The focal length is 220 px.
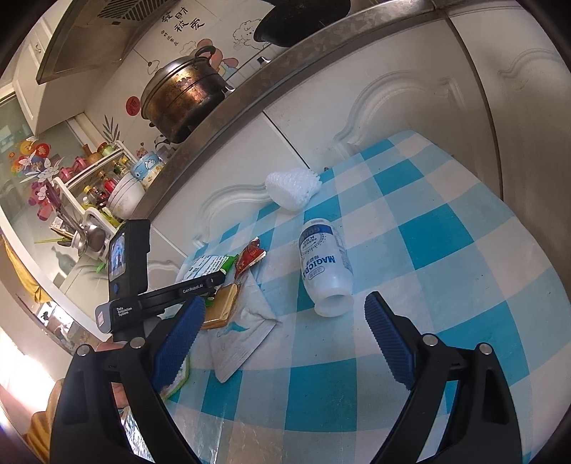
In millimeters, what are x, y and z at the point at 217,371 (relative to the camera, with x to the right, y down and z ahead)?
(-76, 148, 199)

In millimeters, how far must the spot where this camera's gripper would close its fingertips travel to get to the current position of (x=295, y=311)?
82

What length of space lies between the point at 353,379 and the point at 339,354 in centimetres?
2.4

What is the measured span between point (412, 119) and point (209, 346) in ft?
1.565

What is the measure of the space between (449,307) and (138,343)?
0.570 ft

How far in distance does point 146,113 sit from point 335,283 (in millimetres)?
680

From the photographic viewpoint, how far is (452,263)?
0.425 feet

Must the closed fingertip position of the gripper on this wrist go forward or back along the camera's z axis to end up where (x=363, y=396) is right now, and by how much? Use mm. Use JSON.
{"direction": "back", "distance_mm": 20}

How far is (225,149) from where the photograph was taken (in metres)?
0.379

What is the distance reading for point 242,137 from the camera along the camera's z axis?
1.195ft

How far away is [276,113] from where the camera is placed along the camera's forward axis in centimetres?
33.2

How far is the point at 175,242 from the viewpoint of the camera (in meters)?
0.544

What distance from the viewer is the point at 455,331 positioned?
9.8 cm

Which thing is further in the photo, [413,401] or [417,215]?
[417,215]

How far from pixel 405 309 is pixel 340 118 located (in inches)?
12.53

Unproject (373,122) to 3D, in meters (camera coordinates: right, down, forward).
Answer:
(0.150, -0.197, 0.323)

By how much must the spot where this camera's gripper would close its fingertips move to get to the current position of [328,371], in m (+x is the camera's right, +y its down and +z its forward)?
(0.029, 0.063, 0.009)

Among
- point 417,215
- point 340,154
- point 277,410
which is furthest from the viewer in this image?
point 340,154

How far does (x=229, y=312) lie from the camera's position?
0.769 ft

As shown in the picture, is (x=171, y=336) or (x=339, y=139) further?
(x=339, y=139)

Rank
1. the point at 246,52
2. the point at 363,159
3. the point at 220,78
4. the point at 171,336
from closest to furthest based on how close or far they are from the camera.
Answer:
the point at 171,336 < the point at 363,159 < the point at 220,78 < the point at 246,52

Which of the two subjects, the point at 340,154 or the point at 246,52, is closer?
the point at 340,154

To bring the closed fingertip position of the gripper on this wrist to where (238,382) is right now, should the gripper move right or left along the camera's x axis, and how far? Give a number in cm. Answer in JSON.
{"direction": "left", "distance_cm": 4.8}

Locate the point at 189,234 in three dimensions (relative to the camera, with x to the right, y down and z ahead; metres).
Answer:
(-0.249, -0.005, 0.521)

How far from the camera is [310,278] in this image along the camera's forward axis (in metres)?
0.166

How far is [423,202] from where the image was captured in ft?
0.616

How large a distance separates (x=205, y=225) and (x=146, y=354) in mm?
464
